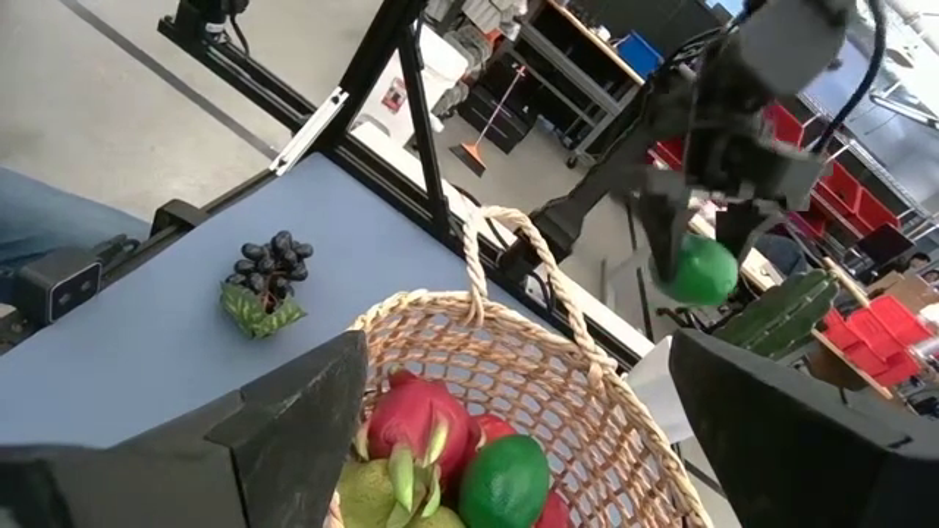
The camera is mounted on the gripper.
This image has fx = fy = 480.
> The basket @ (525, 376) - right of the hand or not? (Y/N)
Y
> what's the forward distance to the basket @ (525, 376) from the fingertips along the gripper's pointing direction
0.268 meters
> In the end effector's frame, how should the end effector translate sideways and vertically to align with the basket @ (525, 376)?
right 0.038 meters, then down 0.186 meters
